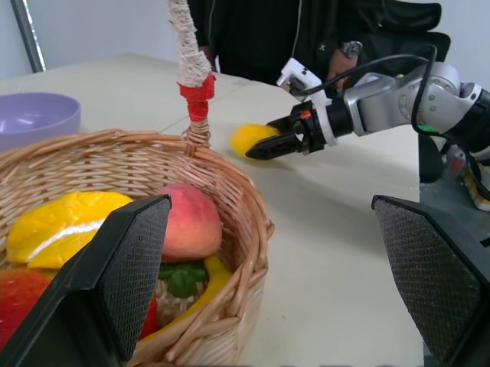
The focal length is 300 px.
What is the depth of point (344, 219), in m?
0.341
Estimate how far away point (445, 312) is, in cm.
6.7
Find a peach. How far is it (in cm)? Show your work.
Pixel: (193, 236)
Edges: (188, 184), (193, 258)
Apparent span = √((193 − 188)² + (258 − 184)²) = 74 px
Real span ≈ 5.7 cm
Distance = focal length × real span ÷ apparent span = 300 × 5.7 ÷ 74 = 23.1 cm
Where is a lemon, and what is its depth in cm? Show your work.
Pixel: (247, 135)
Edges: (232, 148), (267, 125)
Apparent span = √((267 − 232)² + (148 − 125)²) = 42 px
Real span ≈ 5.9 cm
Distance = focal length × real span ÷ apparent span = 300 × 5.9 ÷ 42 = 42.1 cm
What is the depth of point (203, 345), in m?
0.125
